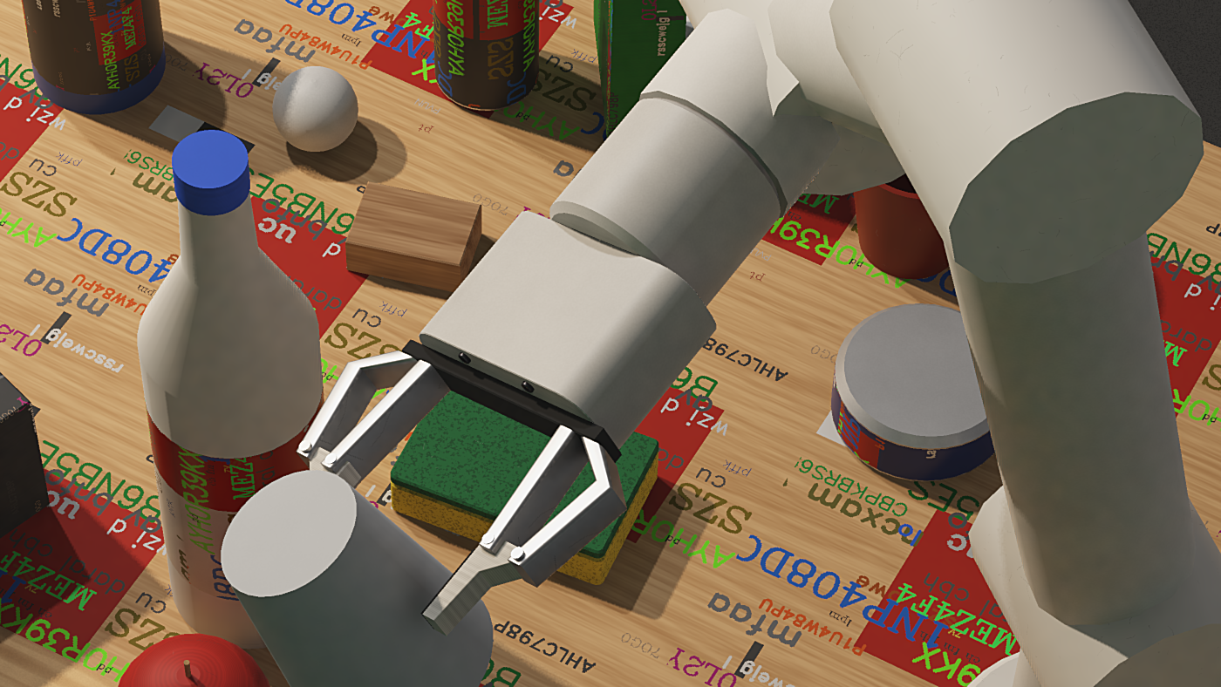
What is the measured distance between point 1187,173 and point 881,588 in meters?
0.536

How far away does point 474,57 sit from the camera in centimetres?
180.8

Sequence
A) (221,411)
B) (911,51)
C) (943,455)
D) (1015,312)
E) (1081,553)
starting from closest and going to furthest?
(911,51) → (1015,312) → (1081,553) → (221,411) → (943,455)

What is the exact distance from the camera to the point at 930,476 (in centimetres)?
170.4

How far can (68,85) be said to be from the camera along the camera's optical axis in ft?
5.979

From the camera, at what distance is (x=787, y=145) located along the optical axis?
1.304 meters

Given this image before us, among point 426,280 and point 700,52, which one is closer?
point 700,52

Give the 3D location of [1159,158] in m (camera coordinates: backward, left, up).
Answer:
(-1.157, -0.175, 0.059)

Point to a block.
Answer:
(413, 237)

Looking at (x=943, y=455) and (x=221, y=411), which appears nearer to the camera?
(x=221, y=411)

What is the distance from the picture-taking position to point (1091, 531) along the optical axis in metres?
1.367

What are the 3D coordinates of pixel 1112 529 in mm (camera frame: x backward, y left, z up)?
(-1367, -189, -70)

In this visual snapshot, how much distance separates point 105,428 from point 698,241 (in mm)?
515

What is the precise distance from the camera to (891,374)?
170.6cm

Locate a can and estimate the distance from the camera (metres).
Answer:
(910, 395), 1.699 metres

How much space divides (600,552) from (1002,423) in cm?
36.4

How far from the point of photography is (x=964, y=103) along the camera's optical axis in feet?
3.726

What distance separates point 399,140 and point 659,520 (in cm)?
26.3

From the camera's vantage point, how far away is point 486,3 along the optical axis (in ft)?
5.823
